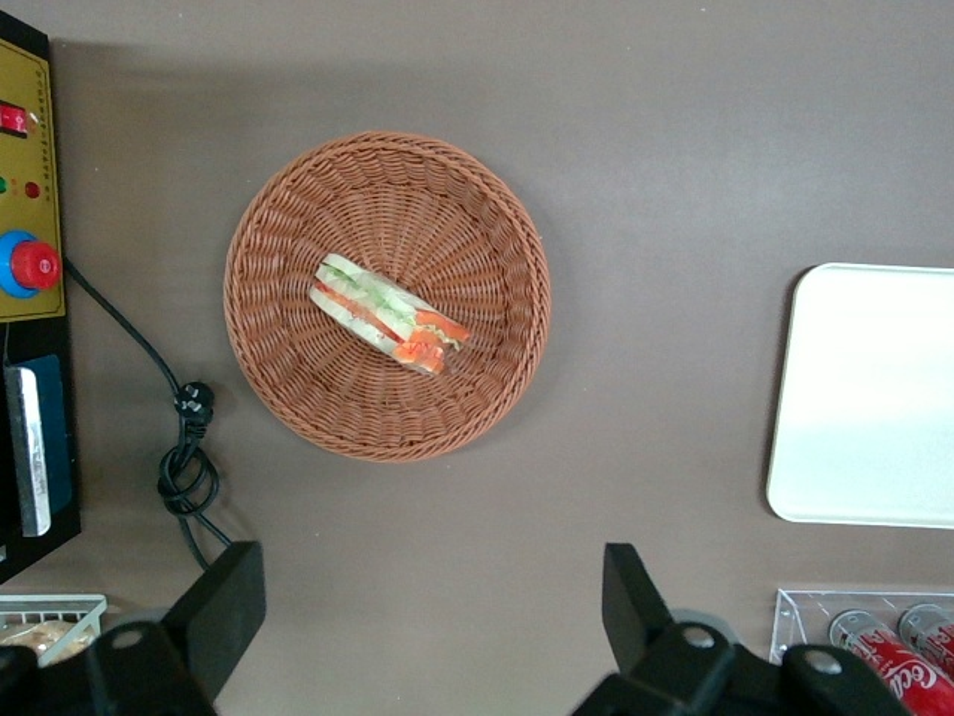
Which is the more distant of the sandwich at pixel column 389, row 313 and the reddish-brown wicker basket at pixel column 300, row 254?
The reddish-brown wicker basket.
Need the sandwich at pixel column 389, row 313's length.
About 14.2 cm.
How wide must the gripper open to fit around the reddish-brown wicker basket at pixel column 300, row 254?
About 29.2 cm.
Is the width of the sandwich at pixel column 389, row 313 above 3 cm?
Yes.
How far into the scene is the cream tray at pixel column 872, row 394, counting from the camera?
About 58.0 cm.
